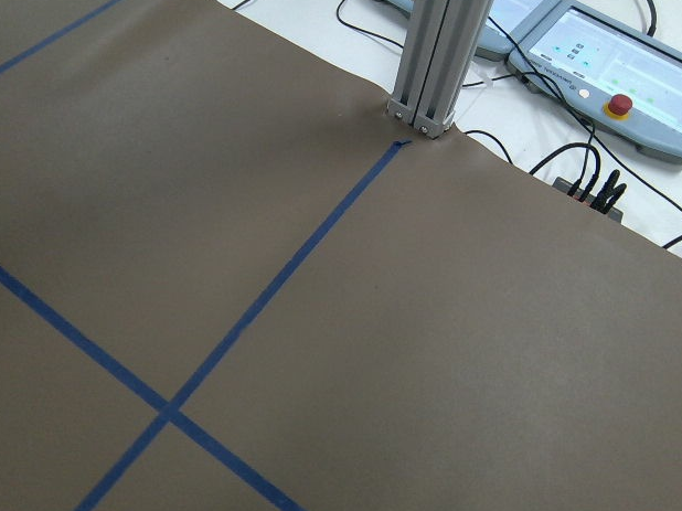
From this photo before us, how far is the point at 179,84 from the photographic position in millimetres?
565

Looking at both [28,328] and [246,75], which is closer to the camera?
[28,328]

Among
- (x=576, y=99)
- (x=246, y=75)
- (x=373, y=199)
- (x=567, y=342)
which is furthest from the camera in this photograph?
(x=576, y=99)

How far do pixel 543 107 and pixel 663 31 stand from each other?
327 millimetres

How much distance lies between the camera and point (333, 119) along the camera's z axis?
55.9 centimetres

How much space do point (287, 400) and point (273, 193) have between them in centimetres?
20.2

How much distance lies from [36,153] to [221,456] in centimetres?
34.8

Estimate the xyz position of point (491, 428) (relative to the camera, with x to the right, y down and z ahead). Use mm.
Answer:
(120, 138, 405)

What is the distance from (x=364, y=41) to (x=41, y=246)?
1.828ft

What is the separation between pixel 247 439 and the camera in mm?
386

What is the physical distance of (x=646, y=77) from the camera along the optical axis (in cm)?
75.5

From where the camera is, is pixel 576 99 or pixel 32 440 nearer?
pixel 32 440

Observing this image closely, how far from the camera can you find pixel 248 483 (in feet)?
1.216

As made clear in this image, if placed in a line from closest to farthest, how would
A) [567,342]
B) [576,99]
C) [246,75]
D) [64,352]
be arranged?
1. [64,352]
2. [567,342]
3. [246,75]
4. [576,99]

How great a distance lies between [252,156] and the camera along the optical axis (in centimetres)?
52.4

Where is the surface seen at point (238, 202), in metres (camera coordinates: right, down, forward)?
(-0.098, -0.051, 0.493)

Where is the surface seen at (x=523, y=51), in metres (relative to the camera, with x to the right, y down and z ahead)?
(0.274, -0.307, 0.763)

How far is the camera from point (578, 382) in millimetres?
431

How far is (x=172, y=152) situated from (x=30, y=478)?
30.8 centimetres

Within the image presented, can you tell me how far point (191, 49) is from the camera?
0.596 m

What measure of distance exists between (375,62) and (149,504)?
2.131 feet

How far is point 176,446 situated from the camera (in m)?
0.379

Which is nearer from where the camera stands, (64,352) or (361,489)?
(361,489)
